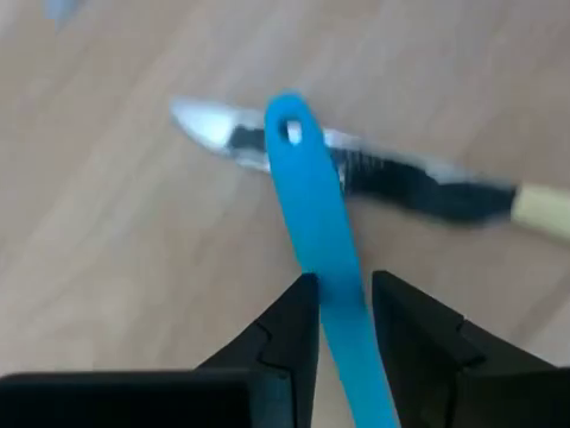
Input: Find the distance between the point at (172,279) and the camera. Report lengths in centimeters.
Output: 12.9 centimeters
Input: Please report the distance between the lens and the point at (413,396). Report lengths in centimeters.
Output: 7.4 centimeters
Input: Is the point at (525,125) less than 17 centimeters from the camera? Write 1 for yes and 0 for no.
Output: 1
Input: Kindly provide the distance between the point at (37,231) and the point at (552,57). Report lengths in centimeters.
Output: 17.3 centimeters
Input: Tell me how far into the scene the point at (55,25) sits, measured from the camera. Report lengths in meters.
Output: 0.130 meters
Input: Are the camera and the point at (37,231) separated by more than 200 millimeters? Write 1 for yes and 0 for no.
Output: 0
